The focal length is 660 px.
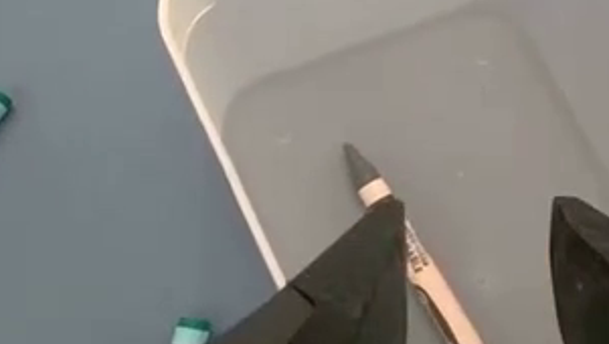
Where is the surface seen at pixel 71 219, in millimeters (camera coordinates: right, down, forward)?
(-63, 13, 197)

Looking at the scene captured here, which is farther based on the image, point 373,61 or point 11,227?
point 373,61

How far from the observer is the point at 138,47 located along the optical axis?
21.3 cm

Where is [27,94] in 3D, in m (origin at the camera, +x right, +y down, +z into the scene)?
(-0.079, -0.023, 0.206)

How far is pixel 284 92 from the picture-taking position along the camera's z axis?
0.211m

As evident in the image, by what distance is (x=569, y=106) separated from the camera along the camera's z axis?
21.4 centimetres

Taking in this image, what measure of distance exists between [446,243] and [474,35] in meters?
0.074

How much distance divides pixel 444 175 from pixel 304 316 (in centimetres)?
14.4

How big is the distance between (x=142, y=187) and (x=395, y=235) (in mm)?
123

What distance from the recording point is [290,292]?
7.6cm

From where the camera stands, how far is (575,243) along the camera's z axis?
0.286 feet

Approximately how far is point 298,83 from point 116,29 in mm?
58

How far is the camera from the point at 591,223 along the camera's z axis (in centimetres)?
9.1

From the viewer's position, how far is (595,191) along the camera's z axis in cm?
20.7

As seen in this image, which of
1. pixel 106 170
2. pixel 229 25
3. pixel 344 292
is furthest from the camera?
pixel 106 170

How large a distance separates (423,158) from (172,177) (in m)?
0.076

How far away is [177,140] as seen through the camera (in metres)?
0.205

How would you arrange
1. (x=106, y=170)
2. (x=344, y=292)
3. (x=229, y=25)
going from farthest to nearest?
1. (x=106, y=170)
2. (x=229, y=25)
3. (x=344, y=292)

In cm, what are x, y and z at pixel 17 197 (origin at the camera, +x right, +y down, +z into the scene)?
(-7.7, 0.6, 19.7)

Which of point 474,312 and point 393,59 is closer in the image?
point 474,312

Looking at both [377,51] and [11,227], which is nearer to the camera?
[11,227]

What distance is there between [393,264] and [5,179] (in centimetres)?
14.6

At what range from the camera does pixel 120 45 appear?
21.3 centimetres
